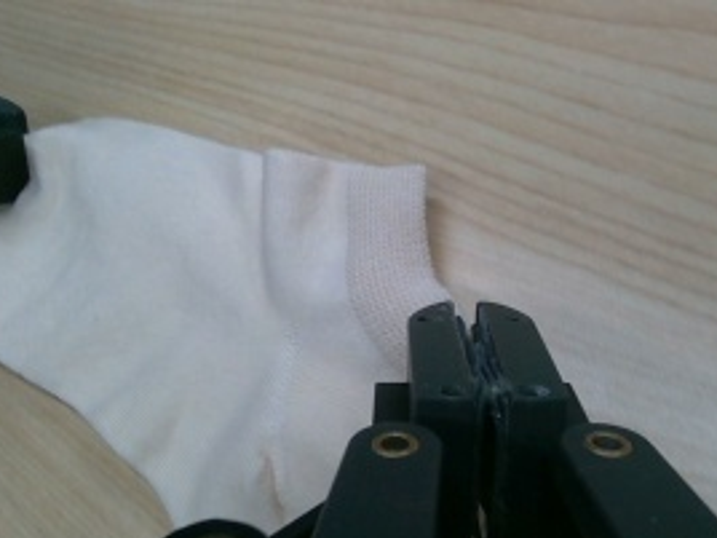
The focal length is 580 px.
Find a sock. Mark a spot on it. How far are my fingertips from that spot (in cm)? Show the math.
Where the fingertips would meet: pixel (464, 354), depth ≈ 11.2 cm
Sock: pixel (193, 285), depth ≈ 13.5 cm
Ahead = object depth - fingertip depth = 13.5 - 11.2 = 2.3 cm
Right of the fingertips ≈ -6.1 cm
Down from the fingertips ≈ -1.5 cm
Distance = √(ahead² + right² + down²) = √(2.3² + (-6.1)² + (-1.5)²) = 6.7 cm
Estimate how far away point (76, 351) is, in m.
0.14
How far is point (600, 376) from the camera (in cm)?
11.1
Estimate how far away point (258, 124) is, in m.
0.17
